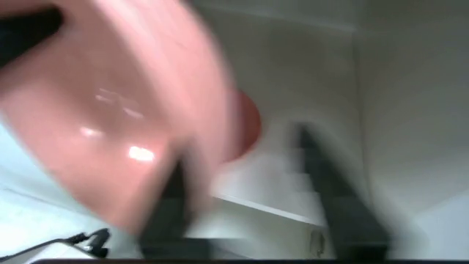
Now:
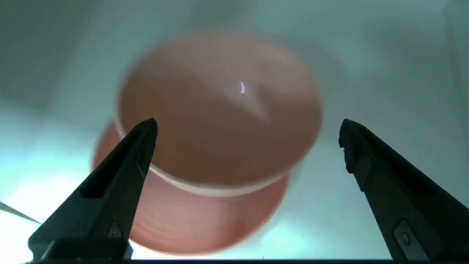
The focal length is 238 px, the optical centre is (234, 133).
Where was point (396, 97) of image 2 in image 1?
[318, 88]
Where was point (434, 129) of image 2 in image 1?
[337, 103]
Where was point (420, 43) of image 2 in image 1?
[332, 57]
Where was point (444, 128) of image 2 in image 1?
[342, 102]
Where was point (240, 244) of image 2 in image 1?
[240, 163]
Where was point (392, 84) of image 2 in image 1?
[316, 81]
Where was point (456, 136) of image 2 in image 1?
[348, 105]
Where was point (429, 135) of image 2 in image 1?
[334, 106]
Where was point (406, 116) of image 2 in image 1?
[323, 97]
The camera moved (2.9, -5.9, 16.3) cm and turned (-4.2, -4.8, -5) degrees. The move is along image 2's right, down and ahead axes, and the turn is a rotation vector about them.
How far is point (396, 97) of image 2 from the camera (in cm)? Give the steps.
In image 1: (318, 88)
Lens distortion: small
With the camera's turn undone = (318, 88) rotated by (4.2, 4.8, 5) degrees = (347, 77)
Parallax in x = 347 - 396 = -49 px
Pixels from centre = 347 - 234 = 113 px
Depth = (focal length * move right - pixels from centre * move ahead) / parallax = (238 * 2.9 - 113 * 16.3) / (-49) = (690.2 - 1841.9) / (-49) = -1151.7 / (-49) = 23.5 cm
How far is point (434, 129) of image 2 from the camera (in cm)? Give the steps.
In image 1: (337, 103)
Lens distortion: small
With the camera's turn undone = (337, 103) rotated by (4.2, 4.8, 5) degrees = (366, 94)
Parallax in x = 366 - 434 = -68 px
Pixels from centre = 366 - 234 = 132 px
Depth = (focal length * move right - pixels from centre * move ahead) / parallax = (238 * 2.9 - 132 * 16.3) / (-68) = (690.2 - 2151.6) / (-68) = -1461.4 / (-68) = 21.5 cm
